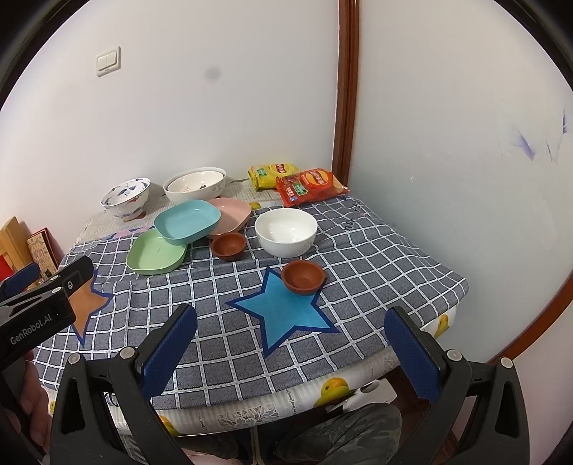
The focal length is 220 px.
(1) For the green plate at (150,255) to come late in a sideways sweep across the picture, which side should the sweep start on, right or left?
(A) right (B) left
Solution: A
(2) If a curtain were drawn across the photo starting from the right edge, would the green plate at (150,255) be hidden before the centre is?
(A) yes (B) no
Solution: B
